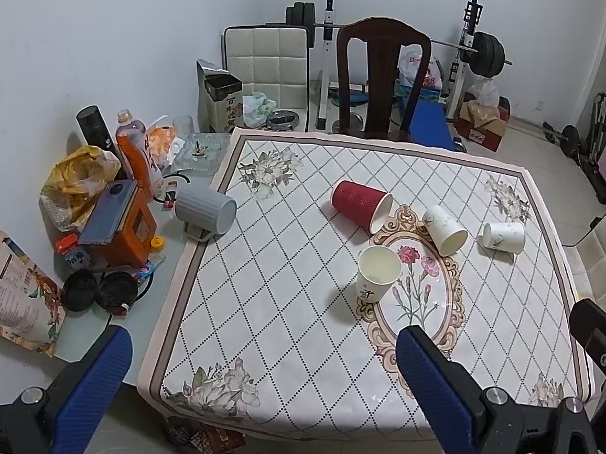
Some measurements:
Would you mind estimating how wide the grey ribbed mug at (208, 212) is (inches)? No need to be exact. 5 inches
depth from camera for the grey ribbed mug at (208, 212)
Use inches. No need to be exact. 24 inches
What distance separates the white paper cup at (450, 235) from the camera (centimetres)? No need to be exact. 55 centimetres
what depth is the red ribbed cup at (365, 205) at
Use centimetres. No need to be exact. 60 centimetres
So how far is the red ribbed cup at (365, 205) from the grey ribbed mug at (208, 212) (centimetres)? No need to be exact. 30 centimetres
